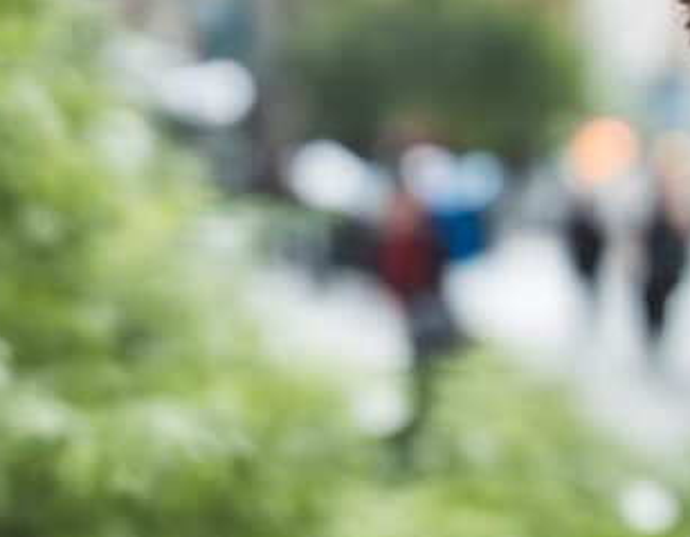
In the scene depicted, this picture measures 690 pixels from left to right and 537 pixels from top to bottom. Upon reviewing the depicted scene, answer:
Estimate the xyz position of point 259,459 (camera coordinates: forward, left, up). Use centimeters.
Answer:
(514, 24, -55)

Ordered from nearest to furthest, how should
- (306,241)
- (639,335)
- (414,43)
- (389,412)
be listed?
1. (389,412)
2. (639,335)
3. (306,241)
4. (414,43)

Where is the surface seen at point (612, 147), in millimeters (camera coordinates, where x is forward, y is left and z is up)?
(55592, -8563, 3887)

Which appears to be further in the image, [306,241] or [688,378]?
[306,241]

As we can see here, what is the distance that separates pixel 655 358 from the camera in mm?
19013

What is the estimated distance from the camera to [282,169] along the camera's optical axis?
3928 centimetres

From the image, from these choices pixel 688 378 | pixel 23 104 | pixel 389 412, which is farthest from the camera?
pixel 688 378

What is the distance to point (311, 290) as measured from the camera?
27.4m

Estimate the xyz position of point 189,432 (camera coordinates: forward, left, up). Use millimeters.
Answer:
(4400, 379, -403)

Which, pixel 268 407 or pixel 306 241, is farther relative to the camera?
pixel 306 241

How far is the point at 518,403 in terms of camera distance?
27.1ft

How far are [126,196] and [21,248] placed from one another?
953 millimetres

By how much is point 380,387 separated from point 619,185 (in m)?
24.6

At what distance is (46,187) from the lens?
17.0 ft

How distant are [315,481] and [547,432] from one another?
240 cm

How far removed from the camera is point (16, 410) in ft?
12.9

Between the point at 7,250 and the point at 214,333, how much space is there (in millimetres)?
1543

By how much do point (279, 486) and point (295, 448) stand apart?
3.31 feet

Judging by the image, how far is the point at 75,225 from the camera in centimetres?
541

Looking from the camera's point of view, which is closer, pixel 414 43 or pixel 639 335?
pixel 639 335

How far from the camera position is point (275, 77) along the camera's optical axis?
4412cm

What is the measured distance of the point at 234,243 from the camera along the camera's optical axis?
7.32 metres

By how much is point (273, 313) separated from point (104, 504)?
3.36 metres
